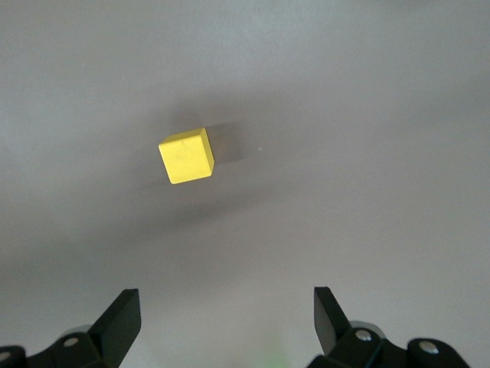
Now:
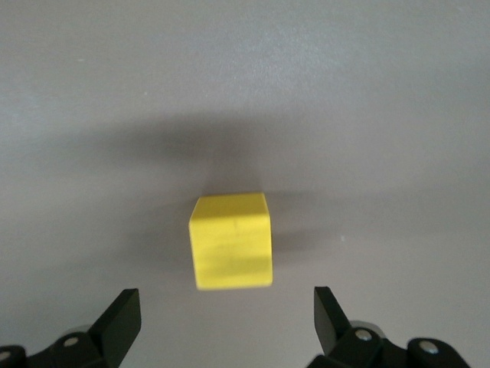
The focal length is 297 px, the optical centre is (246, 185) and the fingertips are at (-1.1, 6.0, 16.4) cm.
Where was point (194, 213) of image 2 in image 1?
[162, 141]
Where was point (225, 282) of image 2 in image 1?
[185, 177]
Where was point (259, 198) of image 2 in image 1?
[200, 130]
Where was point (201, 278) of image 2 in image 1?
[172, 177]
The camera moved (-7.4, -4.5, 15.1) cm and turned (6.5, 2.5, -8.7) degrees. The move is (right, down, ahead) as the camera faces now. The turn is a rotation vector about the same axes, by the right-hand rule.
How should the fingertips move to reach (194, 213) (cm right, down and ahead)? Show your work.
Same point in image 1: (162, 141)
Lens distortion: small
Without the rotation = (162, 141) rotated by (-6.5, -2.5, 8.7) degrees = (154, 161)
Shift in y = 161 − 213 = -52 px
Pixels from centre = 161 − 185 = -24 px
Depth = (focal length × move down − pixels from centre × move ahead) ÷ shift = (297 × (-4.5) − (-24) × 15.1) ÷ (-52) = (-1336.5 − (-362.4)) ÷ (-52) = -974.1 ÷ (-52) = 18.7 cm
Right of the camera = (x − centre x) × depth ÷ focal length = (194 − 246) × 18.7 ÷ 297 = -3.3 cm
Down from the camera = (y − centre y) × depth ÷ focal length = (213 − 185) × 18.7 ÷ 297 = 1.8 cm
From the fingertips = (right, down, depth) − fingertips = (-3.3, 1.8, 18.7) − (-1.1, 6.0, 16.4) = (-2.2, -4.2, 2.3) cm
Between the fingers? no
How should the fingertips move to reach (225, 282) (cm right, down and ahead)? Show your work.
Same point in image 1: (185, 177)
Lens distortion: small
Without the rotation = (185, 177) rotated by (-6.5, -2.5, 8.7) degrees = (171, 200)
Shift in y = 200 − 282 = -82 px
Pixels from centre = 200 − 185 = 15 px
Depth = (focal length × move down − pixels from centre × move ahead) ÷ shift = (297 × (-4.5) − 15 × 15.1) ÷ (-82) = (-1336.5 − 226.5) ÷ (-82) = -1563 ÷ (-82) = 19.1 cm
Right of the camera = (x − centre x) × depth ÷ focal length = (225 − 246) × 19.1 ÷ 297 = -1.4 cm
Down from the camera = (y − centre y) × depth ÷ focal length = (282 − 185) × 19.1 ÷ 297 = 6.2 cm
From the fingertips = (right, down, depth) − fingertips = (-1.4, 6.2, 19.1) − (-1.1, 6.0, 16.4) = (-0.3, 0.2, 2.7) cm
Between the fingers? no
